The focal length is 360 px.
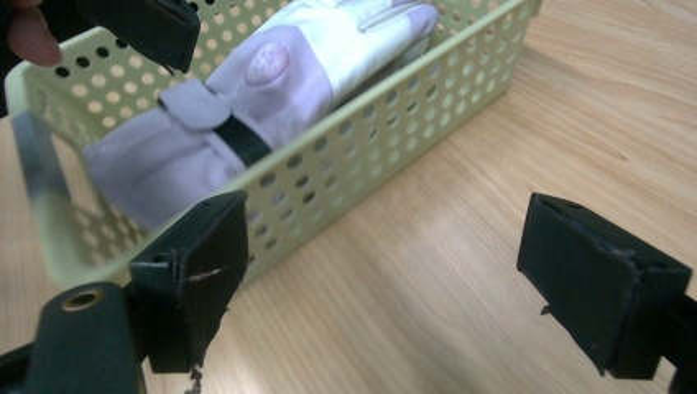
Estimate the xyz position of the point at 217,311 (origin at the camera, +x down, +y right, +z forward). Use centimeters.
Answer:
(2.5, -2.8, 7.7)

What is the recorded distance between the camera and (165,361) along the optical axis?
0.220ft

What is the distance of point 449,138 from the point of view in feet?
0.818

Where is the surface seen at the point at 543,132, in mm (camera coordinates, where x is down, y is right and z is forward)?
(-44, 132, 240)

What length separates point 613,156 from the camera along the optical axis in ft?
0.726

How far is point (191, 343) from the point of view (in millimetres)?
66

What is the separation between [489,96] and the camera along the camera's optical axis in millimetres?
249

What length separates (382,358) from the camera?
0.176 m

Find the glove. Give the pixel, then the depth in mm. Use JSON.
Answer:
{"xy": [272, 74], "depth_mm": 192}

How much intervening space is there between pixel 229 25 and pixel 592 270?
12.58 inches

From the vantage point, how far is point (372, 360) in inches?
6.95

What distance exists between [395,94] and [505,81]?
118 millimetres

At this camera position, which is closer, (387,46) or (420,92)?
(420,92)

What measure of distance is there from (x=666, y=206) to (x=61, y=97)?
1.290ft

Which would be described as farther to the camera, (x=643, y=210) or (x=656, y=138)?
(x=656, y=138)

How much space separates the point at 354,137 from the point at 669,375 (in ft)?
0.572

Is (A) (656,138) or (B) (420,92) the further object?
(A) (656,138)

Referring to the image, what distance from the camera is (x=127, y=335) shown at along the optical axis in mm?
52
